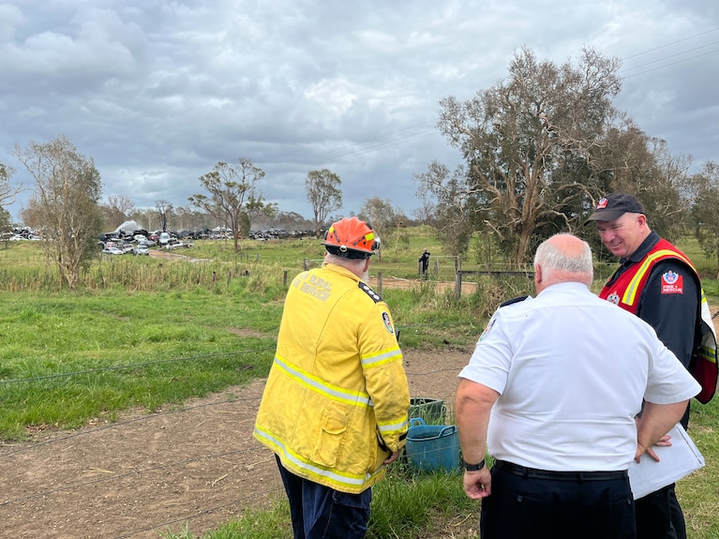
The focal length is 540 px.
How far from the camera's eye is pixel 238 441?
5.75 metres

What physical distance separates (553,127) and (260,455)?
20.6 metres

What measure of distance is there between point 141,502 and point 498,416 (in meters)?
3.46

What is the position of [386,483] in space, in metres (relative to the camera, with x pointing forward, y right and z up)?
(3.80, 0.19, -1.51)

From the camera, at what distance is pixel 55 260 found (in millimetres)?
22767

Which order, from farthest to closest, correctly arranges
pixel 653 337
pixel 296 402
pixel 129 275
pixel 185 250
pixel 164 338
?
pixel 185 250
pixel 129 275
pixel 164 338
pixel 296 402
pixel 653 337

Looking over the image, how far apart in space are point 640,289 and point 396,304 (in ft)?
38.1

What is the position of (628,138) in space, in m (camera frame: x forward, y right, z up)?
(25.20, 12.62, 6.16)

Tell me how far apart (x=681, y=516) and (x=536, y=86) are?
2274cm

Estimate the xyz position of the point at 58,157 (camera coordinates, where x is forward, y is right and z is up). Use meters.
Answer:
(22.88, -12.73, 4.72)

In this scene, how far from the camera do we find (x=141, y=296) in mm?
18891

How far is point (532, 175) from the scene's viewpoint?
2288 cm

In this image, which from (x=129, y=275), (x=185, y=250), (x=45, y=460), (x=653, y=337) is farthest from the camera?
(x=185, y=250)

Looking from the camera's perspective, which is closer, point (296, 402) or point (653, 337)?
point (653, 337)

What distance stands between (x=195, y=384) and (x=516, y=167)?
1925cm

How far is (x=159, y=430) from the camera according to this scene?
601cm

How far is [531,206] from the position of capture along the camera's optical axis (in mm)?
22706

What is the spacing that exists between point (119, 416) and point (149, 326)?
5.93 m

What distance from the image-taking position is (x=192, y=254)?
45431mm

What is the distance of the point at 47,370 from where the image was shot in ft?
25.2

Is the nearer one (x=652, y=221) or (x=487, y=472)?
(x=487, y=472)

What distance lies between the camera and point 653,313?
250 cm
